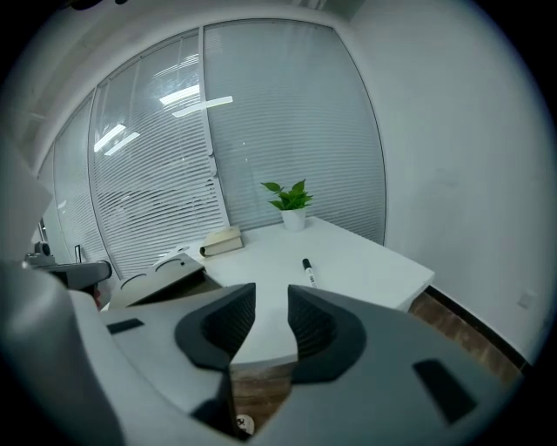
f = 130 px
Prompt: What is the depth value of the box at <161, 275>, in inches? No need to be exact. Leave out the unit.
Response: 10

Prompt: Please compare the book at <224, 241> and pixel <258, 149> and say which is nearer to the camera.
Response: book at <224, 241>

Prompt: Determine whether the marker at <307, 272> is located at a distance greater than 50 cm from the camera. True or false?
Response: False

